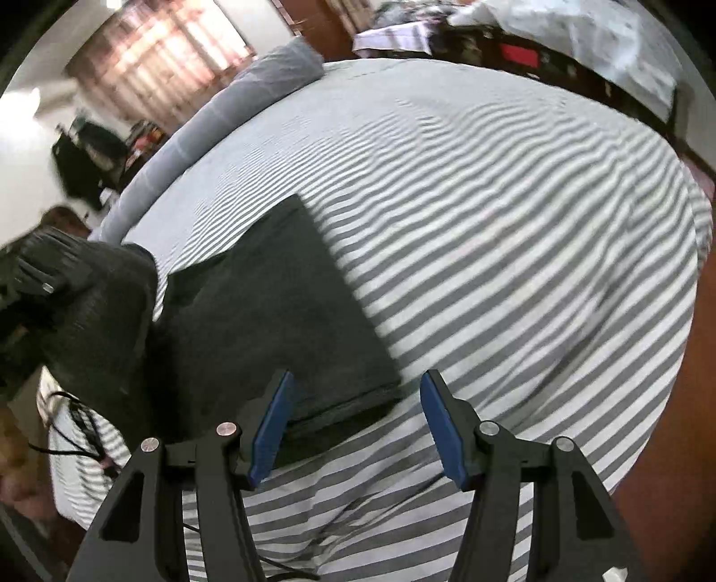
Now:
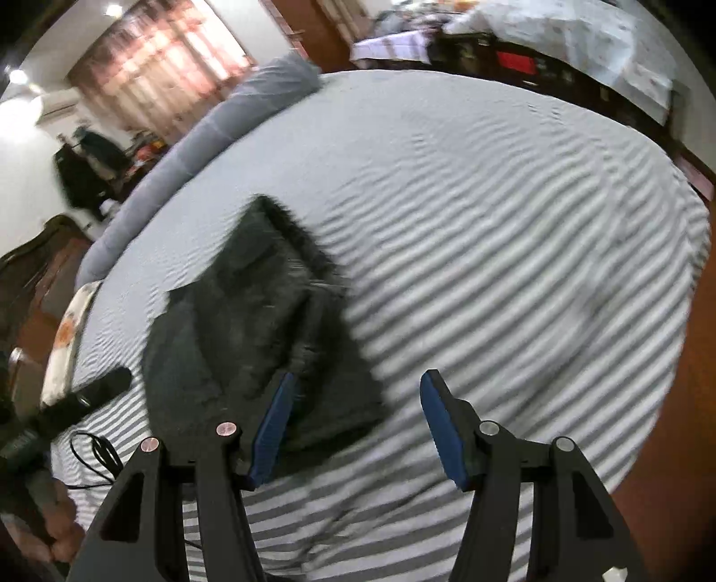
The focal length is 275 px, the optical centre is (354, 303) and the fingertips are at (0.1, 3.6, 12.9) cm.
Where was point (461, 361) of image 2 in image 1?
[478, 339]
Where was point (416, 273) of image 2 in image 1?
[431, 249]
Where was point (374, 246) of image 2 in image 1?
[386, 223]
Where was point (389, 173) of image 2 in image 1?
[399, 154]
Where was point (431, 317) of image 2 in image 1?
[447, 293]
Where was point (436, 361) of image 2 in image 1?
[453, 337]
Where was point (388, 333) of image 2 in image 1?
[403, 310]
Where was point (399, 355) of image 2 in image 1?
[415, 332]
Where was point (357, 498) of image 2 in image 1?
[372, 484]
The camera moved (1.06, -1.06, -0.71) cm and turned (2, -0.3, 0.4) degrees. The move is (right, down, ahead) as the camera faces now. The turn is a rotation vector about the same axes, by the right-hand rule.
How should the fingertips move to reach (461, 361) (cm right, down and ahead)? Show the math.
Same point in image 1: (478, 339)
Lens distortion: too large to triangulate
Depth ≈ 16.1 cm
Right of the camera ≈ 6.7 cm
Down from the camera ≈ 3.7 cm
Offset = (right, down, depth) − fingertips = (6.7, 3.7, 16.1) − (0.1, 3.6, 12.9) = (6.6, 0.1, 3.2) cm
Between the fingers? no
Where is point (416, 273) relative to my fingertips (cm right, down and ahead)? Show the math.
Same point in image 1: (431, 249)
Lens distortion: too large to triangulate
Depth ≈ 20.6 cm
Right of the camera = (x − centre x) × depth / focal length = (416 − 354) × 20.6 / 275 = 4.6 cm
Down from the camera = (y − centre y) × depth / focal length = (273 − 303) × 20.6 / 275 = -2.2 cm
Offset = (right, down, depth) − fingertips = (4.6, -2.2, 20.6) − (0.1, 3.6, 12.9) = (4.5, -5.8, 7.7) cm
Between the fingers? no
